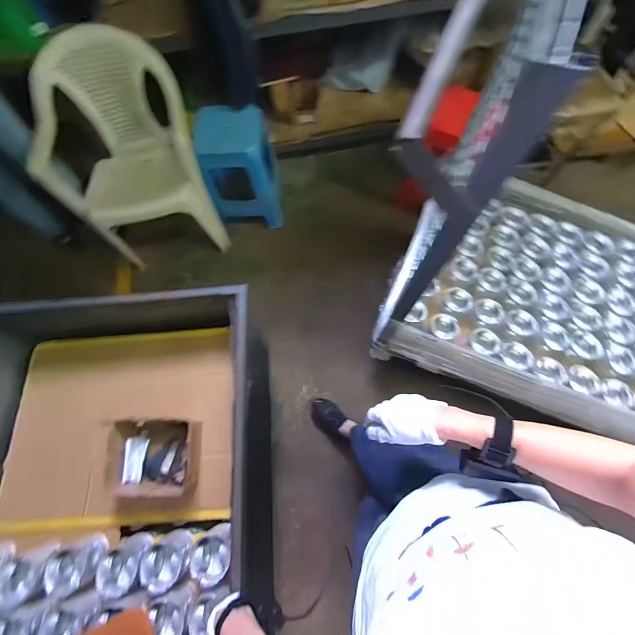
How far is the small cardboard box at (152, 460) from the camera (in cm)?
74.8
